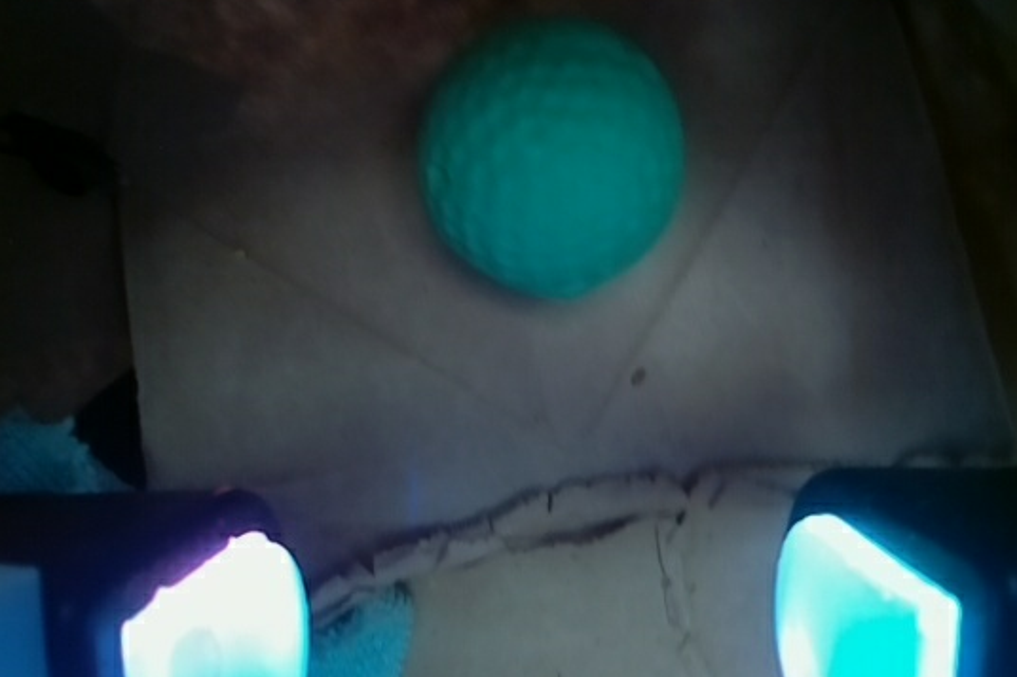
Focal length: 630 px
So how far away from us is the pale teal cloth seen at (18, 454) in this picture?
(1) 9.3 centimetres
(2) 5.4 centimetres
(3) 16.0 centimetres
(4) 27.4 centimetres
(1) 9.3 centimetres
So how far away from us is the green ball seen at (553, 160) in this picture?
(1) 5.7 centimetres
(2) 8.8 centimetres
(2) 8.8 centimetres
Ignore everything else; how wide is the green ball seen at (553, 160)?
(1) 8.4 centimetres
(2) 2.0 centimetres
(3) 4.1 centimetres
(3) 4.1 centimetres
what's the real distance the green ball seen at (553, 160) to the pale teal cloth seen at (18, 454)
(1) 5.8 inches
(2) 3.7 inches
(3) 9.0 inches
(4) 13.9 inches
(2) 3.7 inches
